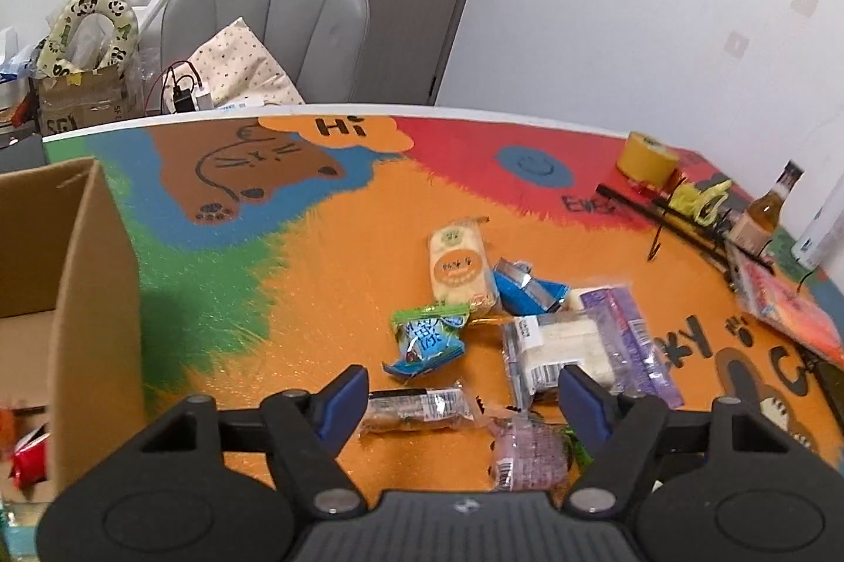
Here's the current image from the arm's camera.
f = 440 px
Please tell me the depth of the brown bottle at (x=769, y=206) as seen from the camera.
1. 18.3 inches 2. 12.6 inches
1. 18.3 inches

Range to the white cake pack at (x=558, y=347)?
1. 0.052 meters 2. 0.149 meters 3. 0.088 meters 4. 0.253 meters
4. 0.253 meters

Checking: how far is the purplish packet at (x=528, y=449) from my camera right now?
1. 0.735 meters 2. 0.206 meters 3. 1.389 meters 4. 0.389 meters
2. 0.206 meters

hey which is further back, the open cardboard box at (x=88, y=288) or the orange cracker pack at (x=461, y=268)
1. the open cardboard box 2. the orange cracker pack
2. the orange cracker pack

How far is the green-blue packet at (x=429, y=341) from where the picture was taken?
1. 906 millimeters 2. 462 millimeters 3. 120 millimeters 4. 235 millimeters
4. 235 millimeters

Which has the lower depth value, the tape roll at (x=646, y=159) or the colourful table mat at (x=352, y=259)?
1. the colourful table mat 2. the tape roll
1. the colourful table mat

